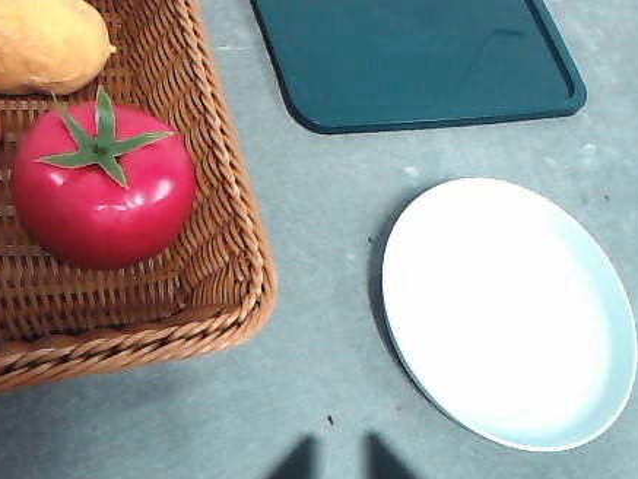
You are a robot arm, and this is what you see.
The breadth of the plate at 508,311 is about 7.5 inches.
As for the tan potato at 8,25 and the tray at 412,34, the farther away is the tray.
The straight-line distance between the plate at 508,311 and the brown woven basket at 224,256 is 8.0 inches.
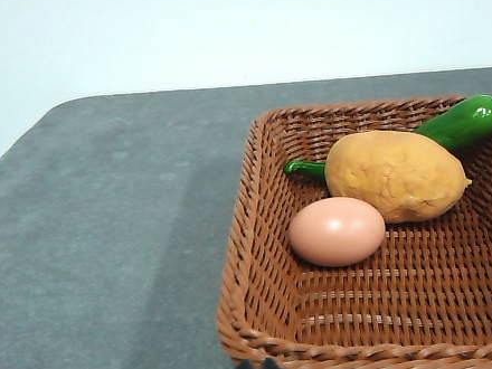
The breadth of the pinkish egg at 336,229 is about 2.3 inches.
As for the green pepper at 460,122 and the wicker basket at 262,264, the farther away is the green pepper.
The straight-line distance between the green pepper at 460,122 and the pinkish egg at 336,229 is 5.6 inches.
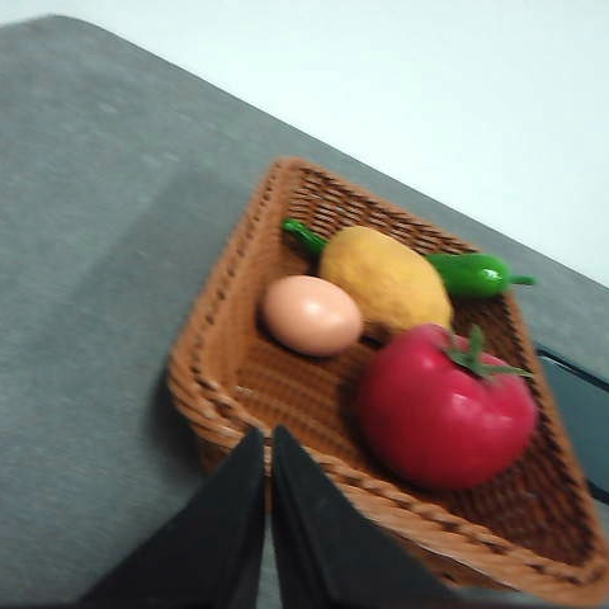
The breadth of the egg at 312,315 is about 1.7 inches.
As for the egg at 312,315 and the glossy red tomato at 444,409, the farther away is the egg.
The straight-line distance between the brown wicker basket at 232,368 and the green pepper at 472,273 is 7.8 inches.
